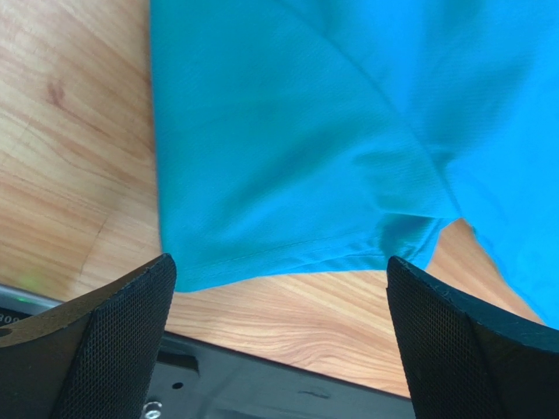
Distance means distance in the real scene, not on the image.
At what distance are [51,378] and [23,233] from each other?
0.354 feet

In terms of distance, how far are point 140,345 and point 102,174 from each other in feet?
0.241

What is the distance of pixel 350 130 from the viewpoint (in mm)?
168

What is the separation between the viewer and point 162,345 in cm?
20.6

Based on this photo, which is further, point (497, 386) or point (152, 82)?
point (152, 82)

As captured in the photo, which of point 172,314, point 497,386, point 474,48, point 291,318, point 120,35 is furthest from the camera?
point 291,318

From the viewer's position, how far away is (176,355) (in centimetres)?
21.3

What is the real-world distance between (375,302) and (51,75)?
21.7 centimetres

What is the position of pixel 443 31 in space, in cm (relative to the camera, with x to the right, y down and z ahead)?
(7.0, -7.6, 16.0)

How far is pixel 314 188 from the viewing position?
18.2cm

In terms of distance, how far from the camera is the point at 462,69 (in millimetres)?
170

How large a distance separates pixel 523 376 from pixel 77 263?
169 millimetres

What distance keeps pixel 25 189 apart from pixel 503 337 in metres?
0.162

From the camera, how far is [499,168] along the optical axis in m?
0.209

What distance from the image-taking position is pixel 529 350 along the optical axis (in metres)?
0.061

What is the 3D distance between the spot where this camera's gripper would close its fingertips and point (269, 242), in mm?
45

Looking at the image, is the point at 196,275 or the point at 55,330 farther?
the point at 196,275

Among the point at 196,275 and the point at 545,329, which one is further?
the point at 196,275

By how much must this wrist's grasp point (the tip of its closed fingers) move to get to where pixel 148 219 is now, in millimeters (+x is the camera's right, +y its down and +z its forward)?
(-58, -16, 19)

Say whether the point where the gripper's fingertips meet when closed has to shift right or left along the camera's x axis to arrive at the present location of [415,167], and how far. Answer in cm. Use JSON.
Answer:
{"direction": "right", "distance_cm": 6.6}

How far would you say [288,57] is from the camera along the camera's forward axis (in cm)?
14.7

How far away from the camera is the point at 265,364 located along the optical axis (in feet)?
0.822

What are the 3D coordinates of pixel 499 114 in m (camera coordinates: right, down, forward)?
(0.106, -0.046, 0.181)

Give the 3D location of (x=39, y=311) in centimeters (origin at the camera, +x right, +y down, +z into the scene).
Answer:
(-11.1, 4.7, 17.3)

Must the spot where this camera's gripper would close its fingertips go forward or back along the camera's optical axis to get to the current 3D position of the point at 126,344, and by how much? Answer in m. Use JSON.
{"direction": "back", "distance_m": 0.048}

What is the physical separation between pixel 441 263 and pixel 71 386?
0.231m

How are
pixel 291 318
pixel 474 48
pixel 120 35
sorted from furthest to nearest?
pixel 291 318 > pixel 474 48 > pixel 120 35
